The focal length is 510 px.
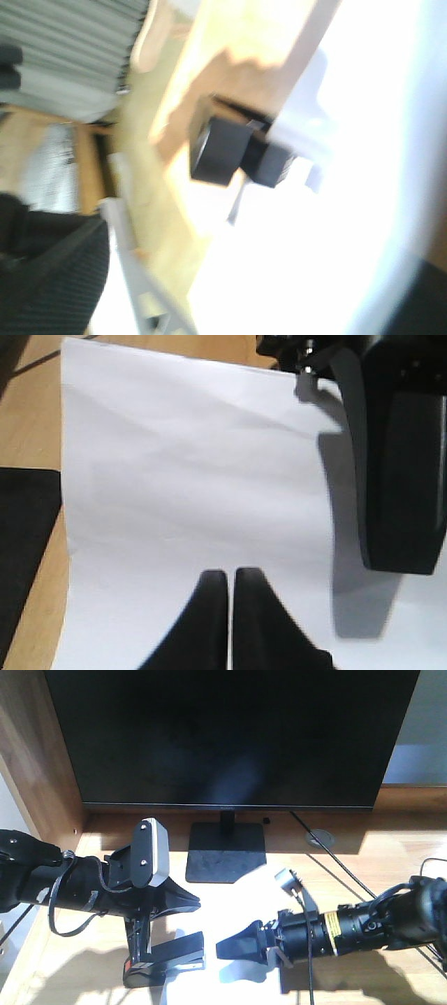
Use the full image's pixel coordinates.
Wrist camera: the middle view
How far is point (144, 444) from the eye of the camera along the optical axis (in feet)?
0.947

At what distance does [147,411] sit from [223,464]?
51 millimetres

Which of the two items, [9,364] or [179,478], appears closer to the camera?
[179,478]

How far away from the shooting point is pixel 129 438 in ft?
0.942

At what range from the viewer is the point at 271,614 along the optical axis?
0.309ft

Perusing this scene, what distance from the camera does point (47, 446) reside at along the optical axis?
1.317 ft

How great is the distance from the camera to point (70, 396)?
0.276 meters

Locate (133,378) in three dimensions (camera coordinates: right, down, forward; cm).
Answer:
(-4.8, -6.7, 27.3)

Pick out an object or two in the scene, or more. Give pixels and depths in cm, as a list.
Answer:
- paper (169, 457): 29.1 cm
- dark wedge (409, 477): 16.6 cm

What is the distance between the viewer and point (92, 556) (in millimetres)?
314

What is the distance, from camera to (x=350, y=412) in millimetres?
169

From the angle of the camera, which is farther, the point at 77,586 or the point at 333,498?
the point at 77,586

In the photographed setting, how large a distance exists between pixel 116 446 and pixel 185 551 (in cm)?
7.3

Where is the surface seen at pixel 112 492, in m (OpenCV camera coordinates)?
(-0.064, -0.006, 0.299)

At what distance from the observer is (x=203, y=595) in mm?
102

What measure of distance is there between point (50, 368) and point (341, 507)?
0.304 metres

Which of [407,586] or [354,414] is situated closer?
[354,414]

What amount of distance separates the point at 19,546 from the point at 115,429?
4.94 inches
